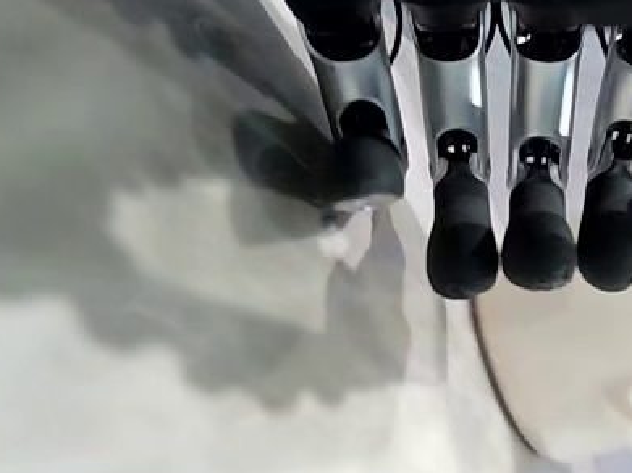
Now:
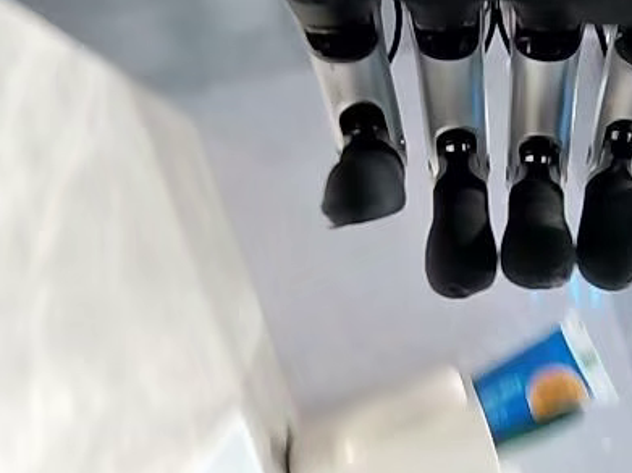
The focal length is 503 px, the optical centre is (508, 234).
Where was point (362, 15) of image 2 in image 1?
on the gripper
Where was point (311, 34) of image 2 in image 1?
on the gripper
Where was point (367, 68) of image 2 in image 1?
on the gripper
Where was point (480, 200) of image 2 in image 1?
on the gripper
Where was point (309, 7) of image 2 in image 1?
on the gripper
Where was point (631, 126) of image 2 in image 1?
on the gripper
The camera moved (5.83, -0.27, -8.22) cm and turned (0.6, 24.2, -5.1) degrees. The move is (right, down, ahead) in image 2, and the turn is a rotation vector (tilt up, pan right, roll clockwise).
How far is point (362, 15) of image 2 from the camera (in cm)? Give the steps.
In image 1: it moves with the camera, so can't triangulate
Depth by eye ≈ 11.0 cm
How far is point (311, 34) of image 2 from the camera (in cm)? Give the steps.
In image 1: it moves with the camera, so can't triangulate
Depth by eye ≈ 11.4 cm
